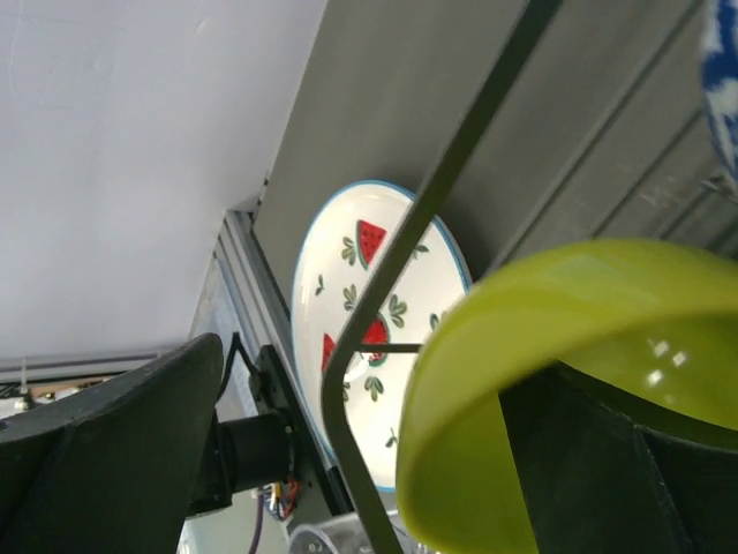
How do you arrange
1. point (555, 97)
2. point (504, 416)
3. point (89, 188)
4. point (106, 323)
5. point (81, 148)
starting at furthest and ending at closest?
point (106, 323) > point (89, 188) > point (81, 148) > point (555, 97) > point (504, 416)

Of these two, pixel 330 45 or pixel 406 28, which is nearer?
pixel 406 28

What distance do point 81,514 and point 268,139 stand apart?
52.1 centimetres

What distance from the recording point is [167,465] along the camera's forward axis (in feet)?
0.350

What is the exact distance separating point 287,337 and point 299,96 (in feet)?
0.776

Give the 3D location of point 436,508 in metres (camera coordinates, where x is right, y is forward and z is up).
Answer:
(0.019, 0.129, -0.065)

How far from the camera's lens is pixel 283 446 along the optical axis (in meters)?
0.407

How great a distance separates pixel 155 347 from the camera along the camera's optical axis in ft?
2.365

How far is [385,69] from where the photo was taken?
0.316 m

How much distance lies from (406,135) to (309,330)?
18.2 centimetres

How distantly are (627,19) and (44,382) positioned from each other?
75.1cm

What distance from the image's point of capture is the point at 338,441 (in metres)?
0.158

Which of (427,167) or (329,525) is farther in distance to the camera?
(427,167)

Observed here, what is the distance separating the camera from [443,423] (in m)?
0.102

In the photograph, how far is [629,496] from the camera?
74mm

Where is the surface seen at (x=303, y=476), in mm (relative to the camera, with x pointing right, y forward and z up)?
(-59, 406, -176)

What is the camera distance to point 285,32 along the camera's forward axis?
18.44 inches
